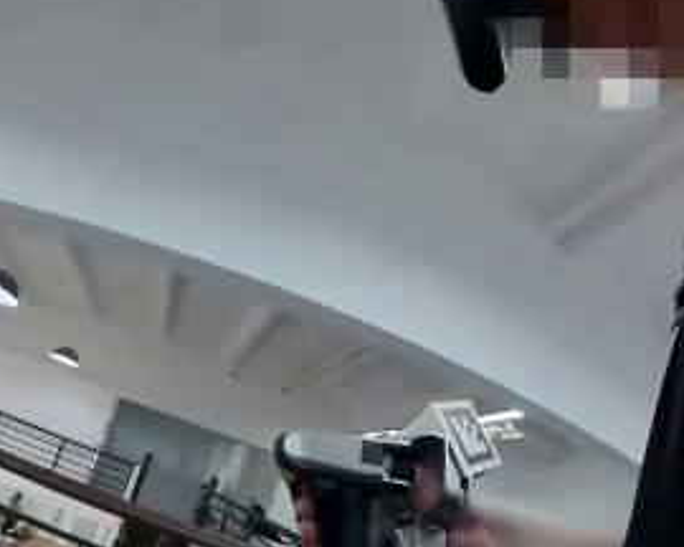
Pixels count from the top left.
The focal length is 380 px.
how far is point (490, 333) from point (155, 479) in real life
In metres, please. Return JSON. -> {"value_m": 5.97}
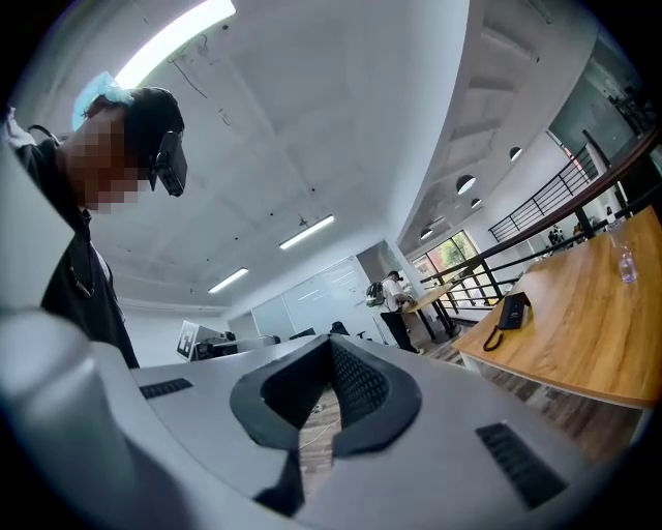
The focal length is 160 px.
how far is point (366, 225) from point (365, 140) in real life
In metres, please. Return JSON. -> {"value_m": 1.98}
